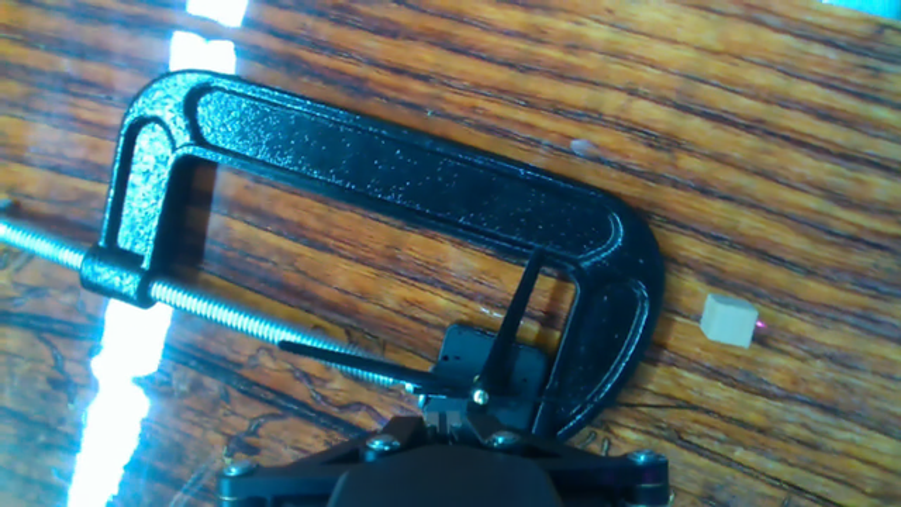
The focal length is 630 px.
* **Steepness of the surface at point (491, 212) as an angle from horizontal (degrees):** 3
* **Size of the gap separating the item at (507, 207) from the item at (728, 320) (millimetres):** 21
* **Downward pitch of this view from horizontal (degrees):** 76
